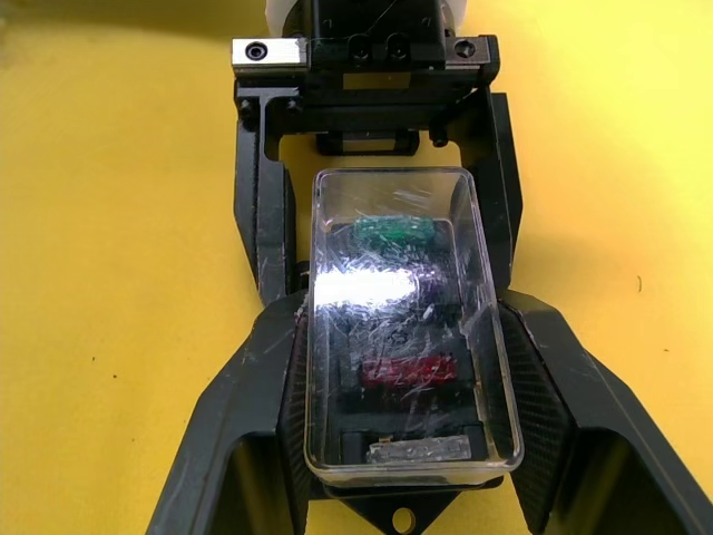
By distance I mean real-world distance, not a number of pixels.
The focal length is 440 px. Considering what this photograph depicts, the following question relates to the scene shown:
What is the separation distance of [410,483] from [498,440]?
0.018 metres

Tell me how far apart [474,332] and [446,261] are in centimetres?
1.8

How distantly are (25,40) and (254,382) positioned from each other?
0.166 meters

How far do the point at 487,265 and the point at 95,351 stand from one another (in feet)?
0.330

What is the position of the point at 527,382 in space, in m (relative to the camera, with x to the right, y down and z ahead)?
(0.029, 0.020, 0.073)

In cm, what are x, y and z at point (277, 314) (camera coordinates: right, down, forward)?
(-1.5, 1.0, 8.6)

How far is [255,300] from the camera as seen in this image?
0.123 m

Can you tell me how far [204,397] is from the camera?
0.065 metres

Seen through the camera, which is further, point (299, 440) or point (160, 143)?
point (160, 143)

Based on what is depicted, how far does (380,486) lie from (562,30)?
21.5cm

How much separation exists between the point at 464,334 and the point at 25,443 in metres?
0.105

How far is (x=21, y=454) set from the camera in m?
0.102

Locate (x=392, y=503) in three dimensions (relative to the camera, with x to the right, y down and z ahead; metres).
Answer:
(0.008, 0.050, 0.091)

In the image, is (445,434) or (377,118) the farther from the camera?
(377,118)

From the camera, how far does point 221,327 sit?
11.9 cm

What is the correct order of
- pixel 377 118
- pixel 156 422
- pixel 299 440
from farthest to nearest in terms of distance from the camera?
1. pixel 377 118
2. pixel 156 422
3. pixel 299 440

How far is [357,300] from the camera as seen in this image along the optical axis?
0.301ft

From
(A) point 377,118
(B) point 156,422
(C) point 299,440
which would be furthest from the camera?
(A) point 377,118

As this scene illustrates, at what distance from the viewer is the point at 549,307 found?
0.275 feet

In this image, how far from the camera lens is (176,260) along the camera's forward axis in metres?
0.126

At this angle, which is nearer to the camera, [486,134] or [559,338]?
[559,338]

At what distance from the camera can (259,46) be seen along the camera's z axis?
115mm

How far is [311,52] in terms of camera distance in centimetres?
11.1
